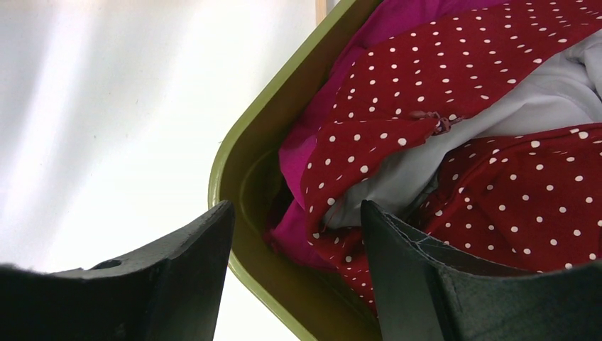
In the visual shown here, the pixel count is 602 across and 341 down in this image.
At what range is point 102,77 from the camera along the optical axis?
15.42 inches

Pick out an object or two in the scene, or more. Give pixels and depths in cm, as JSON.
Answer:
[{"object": "skirt", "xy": [454, 85], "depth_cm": 15.6}]

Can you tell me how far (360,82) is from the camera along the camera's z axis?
0.606 feet

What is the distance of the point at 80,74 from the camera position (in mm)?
394

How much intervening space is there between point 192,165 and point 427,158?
0.978ft

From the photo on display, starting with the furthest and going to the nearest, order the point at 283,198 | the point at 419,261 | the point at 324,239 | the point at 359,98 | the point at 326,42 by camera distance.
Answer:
the point at 283,198 > the point at 326,42 > the point at 359,98 > the point at 324,239 > the point at 419,261

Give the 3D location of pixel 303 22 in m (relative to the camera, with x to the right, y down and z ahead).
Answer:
(0.005, -0.181, 0.371)

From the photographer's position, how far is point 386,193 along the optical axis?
0.161m

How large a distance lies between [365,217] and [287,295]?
4.19 inches

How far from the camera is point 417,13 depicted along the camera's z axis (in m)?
0.230

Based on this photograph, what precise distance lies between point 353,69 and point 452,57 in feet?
0.184

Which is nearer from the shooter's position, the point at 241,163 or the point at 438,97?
the point at 438,97

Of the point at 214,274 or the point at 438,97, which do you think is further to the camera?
the point at 438,97

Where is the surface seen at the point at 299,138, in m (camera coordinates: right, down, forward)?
(0.000, -0.028, 0.255)

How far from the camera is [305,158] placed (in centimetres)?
23.1

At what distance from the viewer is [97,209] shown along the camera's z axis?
388mm

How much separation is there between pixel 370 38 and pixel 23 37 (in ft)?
1.493

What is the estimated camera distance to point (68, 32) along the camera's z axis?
397mm
